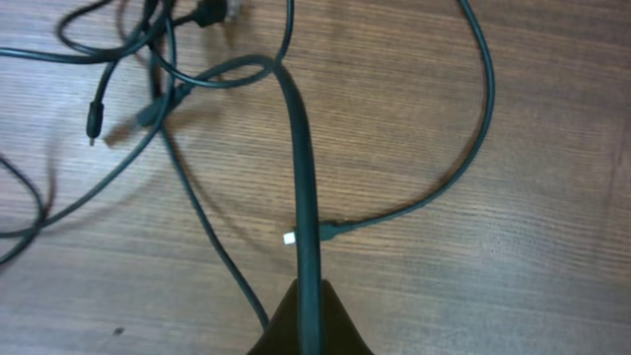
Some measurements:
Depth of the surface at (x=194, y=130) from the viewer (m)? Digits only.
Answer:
0.193
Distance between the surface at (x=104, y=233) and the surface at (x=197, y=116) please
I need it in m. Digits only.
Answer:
0.091
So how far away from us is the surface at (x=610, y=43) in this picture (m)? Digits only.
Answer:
0.197
